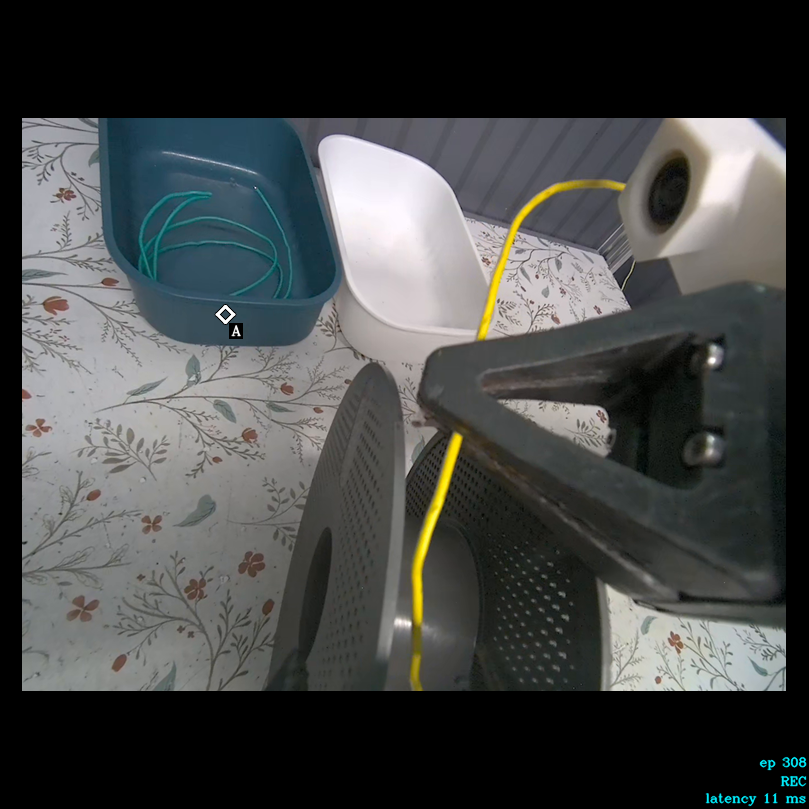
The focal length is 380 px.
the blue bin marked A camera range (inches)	10.8
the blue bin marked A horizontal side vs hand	left
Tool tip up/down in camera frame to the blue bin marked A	up
